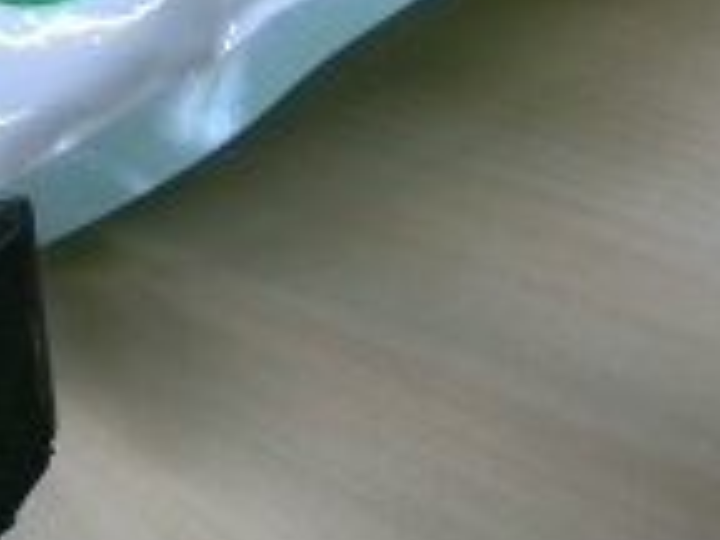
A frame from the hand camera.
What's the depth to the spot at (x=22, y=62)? approximately 5 in
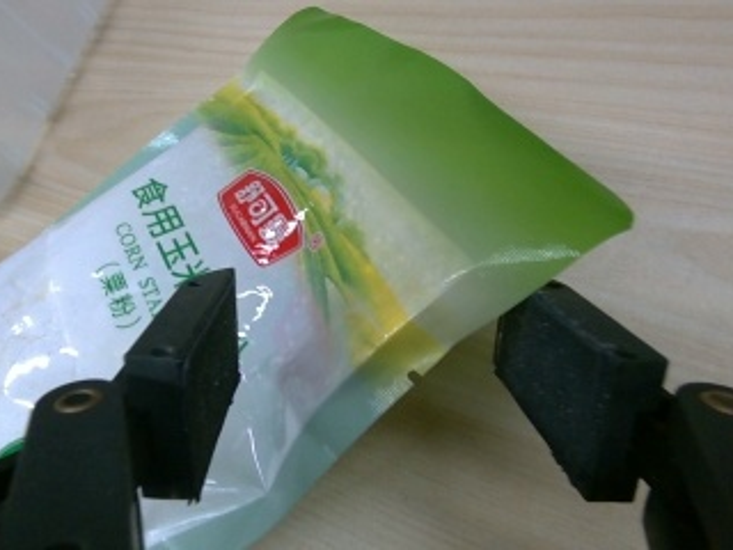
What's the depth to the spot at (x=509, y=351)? approximately 4 in
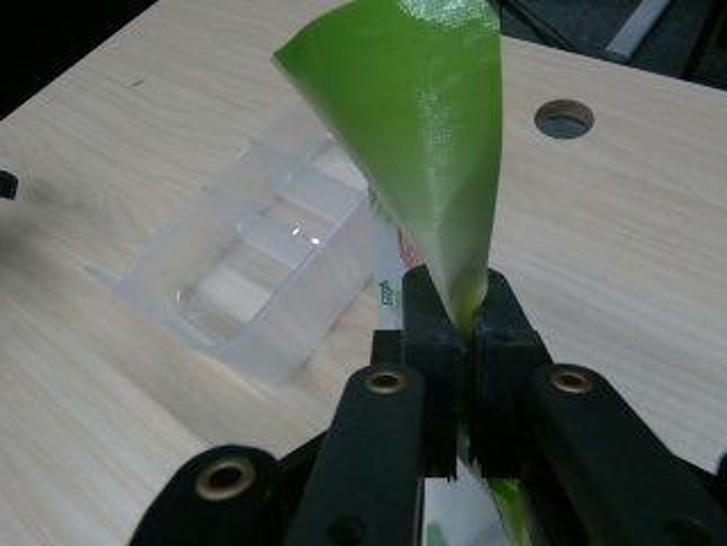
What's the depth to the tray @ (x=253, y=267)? approximately 16 in
